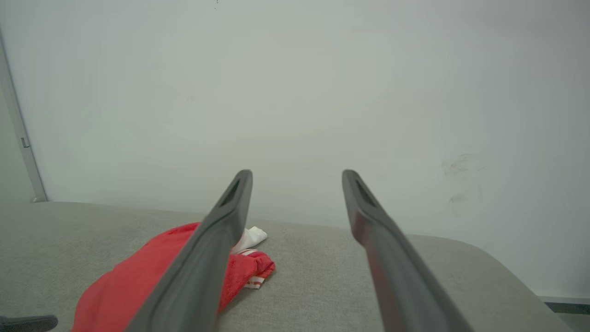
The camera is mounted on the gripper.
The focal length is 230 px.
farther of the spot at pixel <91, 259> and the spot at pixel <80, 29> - The spot at pixel <80, 29>
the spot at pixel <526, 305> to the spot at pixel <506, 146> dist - 41.2 cm
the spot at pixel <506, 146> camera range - 55.2 cm
